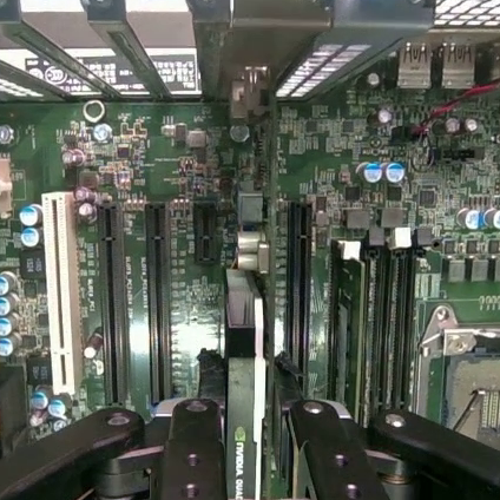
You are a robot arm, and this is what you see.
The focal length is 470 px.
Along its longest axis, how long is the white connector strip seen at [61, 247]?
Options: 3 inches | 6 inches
3 inches
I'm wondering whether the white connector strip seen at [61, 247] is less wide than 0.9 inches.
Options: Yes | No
Yes
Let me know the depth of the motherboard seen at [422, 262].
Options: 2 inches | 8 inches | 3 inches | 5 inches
8 inches
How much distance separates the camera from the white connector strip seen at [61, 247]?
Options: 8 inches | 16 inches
8 inches
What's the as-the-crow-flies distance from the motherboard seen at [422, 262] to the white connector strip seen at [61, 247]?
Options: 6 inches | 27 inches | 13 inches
6 inches
